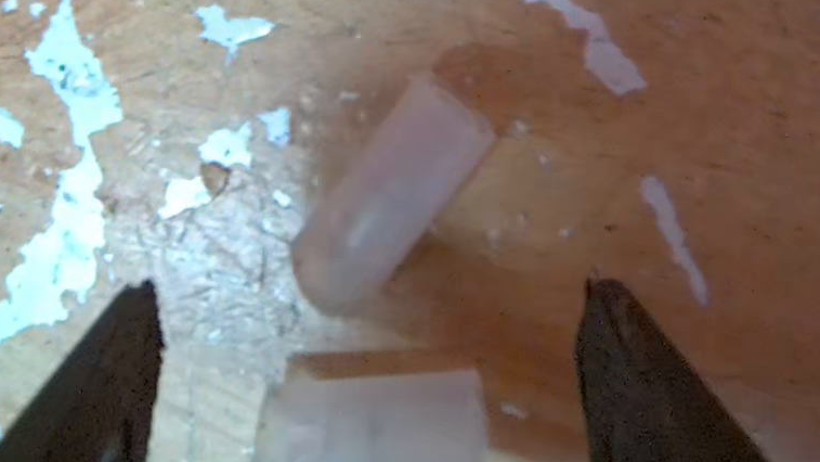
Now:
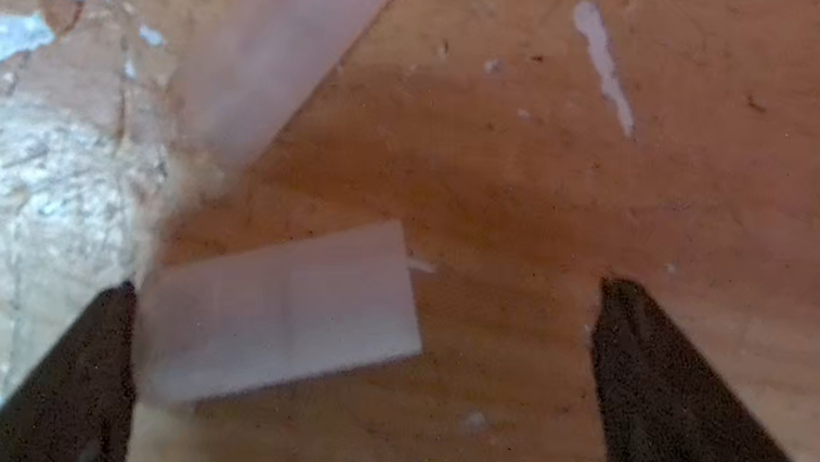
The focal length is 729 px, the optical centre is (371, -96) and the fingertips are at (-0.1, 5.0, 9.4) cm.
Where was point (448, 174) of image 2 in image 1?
[532, 329]
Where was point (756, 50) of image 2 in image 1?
out of view
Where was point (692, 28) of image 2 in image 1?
[761, 203]
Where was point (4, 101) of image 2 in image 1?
[177, 246]
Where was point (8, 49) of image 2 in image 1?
[178, 206]
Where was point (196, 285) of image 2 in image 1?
[305, 404]
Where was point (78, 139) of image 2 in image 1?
[231, 279]
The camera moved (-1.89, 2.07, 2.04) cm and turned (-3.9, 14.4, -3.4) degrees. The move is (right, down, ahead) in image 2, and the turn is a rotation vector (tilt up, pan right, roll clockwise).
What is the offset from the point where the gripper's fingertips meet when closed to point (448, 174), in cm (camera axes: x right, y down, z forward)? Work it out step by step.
Same point in image 1: (532, 329)
Lens distortion: small
Without the rotation = (532, 329) rotated by (3.9, -14.4, 3.4) degrees = (321, 261)
Shift in x = 321 - 448 = -127 px
Pixels from centre = 321 - 371 = -50 px
Depth = (focal length × move right - pixels from centre × move ahead) / shift = (729 × (-1.89) - (-50) × 2.04) / (-127) = (-1377.81 - (-102)) / (-127) = -1275.81 / (-127) = 10.0 cm
Right of the camera ≈ 1.1 cm
Down from the camera ≈ 3.5 cm
From the fingertips = (right, down, depth) - fingertips = (1.1, 3.5, 10.0) - (-0.1, 5.0, 9.4) = (1.2, -1.5, 0.6) cm
Between the fingers? maybe
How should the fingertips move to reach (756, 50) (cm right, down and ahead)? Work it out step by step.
Same point in image 1: out of view, so can't triangulate
Depth ≈ 10.6 cm
Right of the camera = (x - centre x) × depth / focal length = (756 - 371) × 10.6 / 729 = 5.6 cm
Down from the camera = (y - centre y) × depth / focal length = (50 - (-96)) × 10.6 / 729 = 2.1 cm
From the fingertips = (right, down, depth) - fingertips = (5.6, 2.1, 10.6) - (-0.1, 5.0, 9.4) = (5.7, -2.9, 1.2) cm
Between the fingers? no
